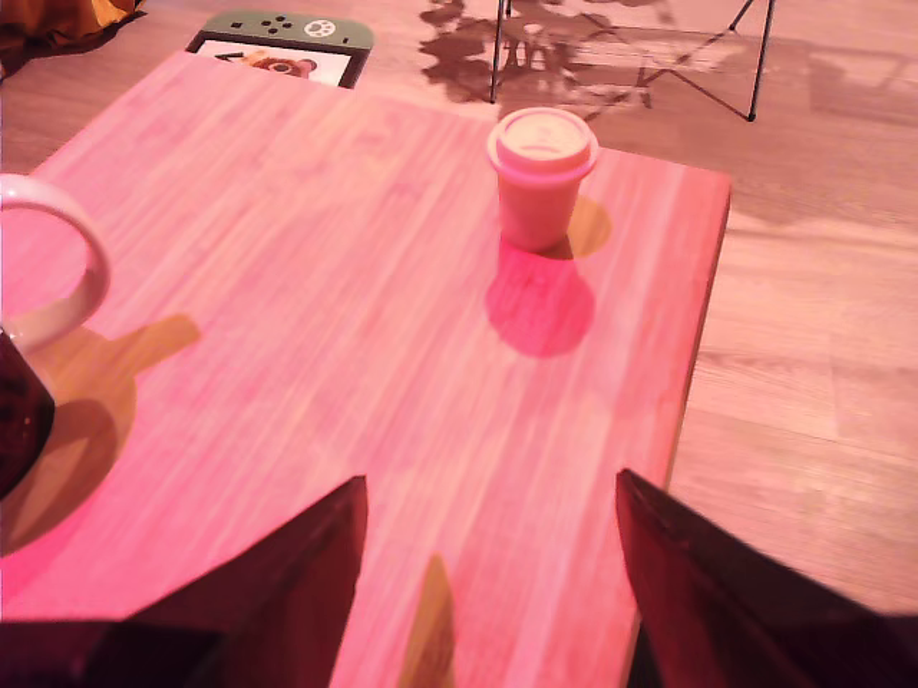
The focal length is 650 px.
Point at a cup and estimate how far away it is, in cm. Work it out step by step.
Pixel: (542, 149)
Edge pixels: (505, 239), (558, 109)
Size in pixels = √((558 - 505)² + (239 - 109)²) = 140 px
Physical size ≈ 4.8 cm
Distance from the camera = focal length × physical size / size in pixels = 650 × 4.8 / 140 = 22.3 cm
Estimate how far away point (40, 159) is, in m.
1.360
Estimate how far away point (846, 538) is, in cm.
92.7
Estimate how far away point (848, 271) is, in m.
1.236
